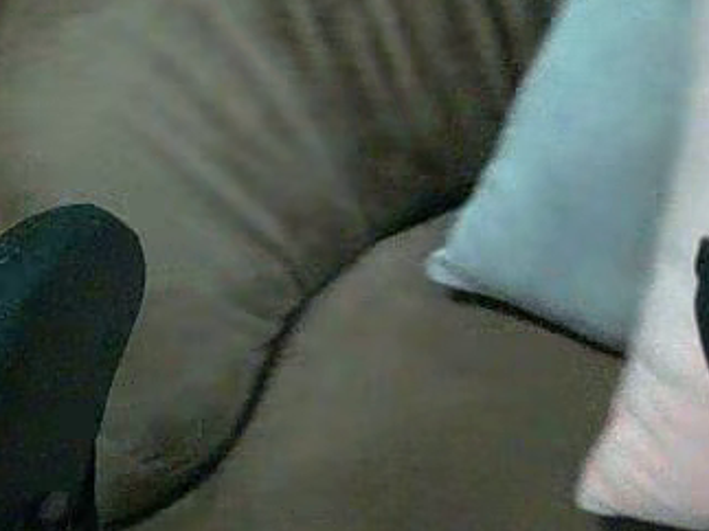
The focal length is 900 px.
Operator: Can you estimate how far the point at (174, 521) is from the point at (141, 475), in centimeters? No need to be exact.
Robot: 5 cm.
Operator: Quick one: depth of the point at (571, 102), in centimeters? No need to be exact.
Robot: 52 cm.
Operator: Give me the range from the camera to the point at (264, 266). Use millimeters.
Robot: 646 mm.
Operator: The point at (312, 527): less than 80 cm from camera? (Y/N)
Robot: Y.
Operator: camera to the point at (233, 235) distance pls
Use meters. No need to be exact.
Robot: 0.62 m.
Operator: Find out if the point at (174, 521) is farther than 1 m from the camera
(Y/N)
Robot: N.
